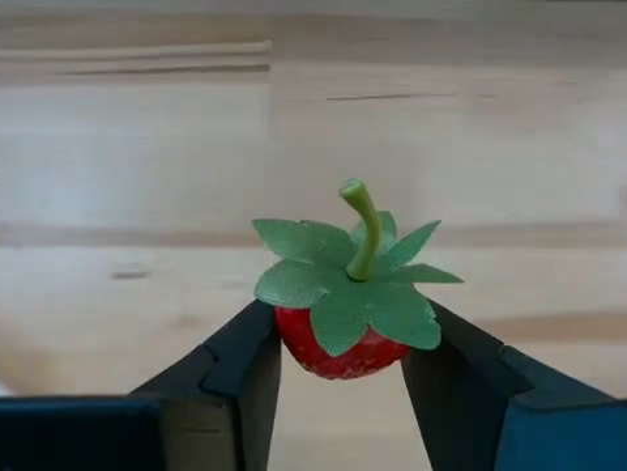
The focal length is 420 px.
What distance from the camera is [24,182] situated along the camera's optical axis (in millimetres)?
163

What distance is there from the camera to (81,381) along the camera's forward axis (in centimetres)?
18.0

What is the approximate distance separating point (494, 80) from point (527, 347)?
117 mm

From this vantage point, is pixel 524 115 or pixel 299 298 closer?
pixel 299 298

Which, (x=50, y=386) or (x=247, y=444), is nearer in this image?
(x=247, y=444)

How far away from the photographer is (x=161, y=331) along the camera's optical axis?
0.586 ft

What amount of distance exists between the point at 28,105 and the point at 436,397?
17.3 centimetres

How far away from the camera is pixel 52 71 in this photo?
15.6 centimetres

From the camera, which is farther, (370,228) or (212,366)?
(370,228)

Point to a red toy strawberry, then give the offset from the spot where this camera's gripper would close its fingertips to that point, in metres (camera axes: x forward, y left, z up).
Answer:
(338, 343), offset (-0.032, 0.004, 0.000)

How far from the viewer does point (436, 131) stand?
170 mm

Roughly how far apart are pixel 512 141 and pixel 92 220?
17.3cm

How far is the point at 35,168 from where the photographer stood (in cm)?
16.3

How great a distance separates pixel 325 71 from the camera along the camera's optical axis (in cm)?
16.3

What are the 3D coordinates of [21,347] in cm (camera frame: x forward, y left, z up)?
(17.6, 12.4, -4.7)

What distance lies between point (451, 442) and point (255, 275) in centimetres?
11.4

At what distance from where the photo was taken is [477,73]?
6.55 inches

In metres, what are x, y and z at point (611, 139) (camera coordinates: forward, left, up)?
(0.174, -0.123, 0.040)
